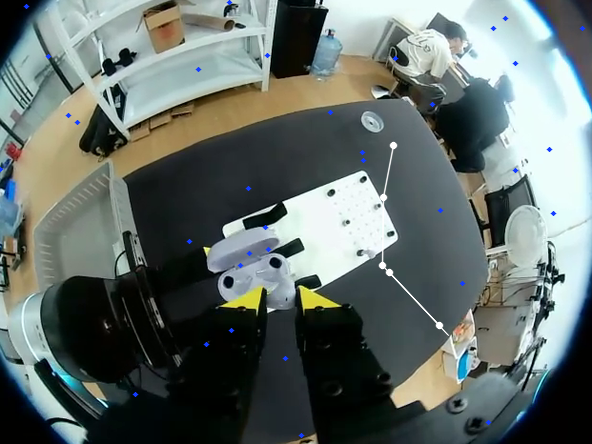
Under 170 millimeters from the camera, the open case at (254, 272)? yes
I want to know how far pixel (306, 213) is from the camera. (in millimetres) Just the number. 347
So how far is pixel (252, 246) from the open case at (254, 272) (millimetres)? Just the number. 20
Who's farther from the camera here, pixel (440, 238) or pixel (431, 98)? pixel (431, 98)
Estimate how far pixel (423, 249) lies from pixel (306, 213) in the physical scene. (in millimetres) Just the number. 284
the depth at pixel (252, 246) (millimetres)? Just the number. 120
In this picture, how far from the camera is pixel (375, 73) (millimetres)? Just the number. 1658
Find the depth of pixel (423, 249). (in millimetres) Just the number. 387
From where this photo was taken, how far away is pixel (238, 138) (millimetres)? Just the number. 366
